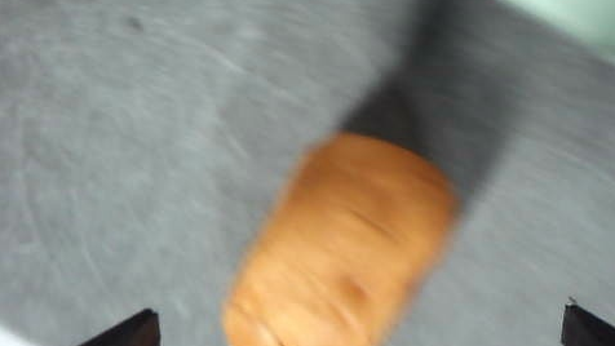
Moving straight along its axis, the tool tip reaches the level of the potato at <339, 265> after 3.2 cm.
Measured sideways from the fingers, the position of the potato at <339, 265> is 0.7 cm to the left.
